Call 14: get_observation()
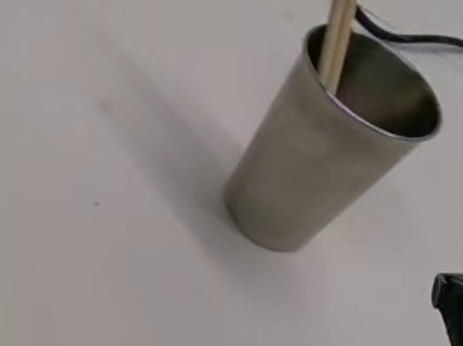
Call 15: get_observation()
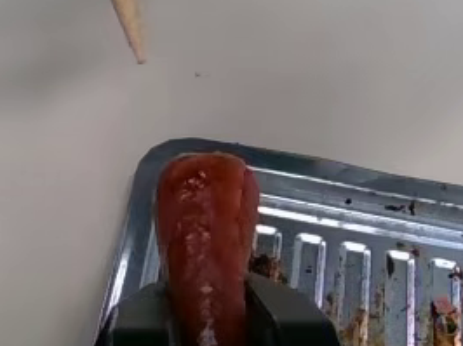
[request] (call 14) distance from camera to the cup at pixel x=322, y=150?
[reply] about 26.0 centimeters
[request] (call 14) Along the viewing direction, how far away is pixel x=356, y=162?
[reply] about 26.0 centimeters
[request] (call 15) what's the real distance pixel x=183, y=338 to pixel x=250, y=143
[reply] about 13.2 centimeters
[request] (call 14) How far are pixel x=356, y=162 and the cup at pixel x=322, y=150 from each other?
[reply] about 1.3 centimeters
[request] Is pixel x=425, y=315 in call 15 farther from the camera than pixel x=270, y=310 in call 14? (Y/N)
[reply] N
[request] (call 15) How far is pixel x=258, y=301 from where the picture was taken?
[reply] about 8.4 centimeters
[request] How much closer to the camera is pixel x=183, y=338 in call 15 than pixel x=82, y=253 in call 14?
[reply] 18.1 centimeters
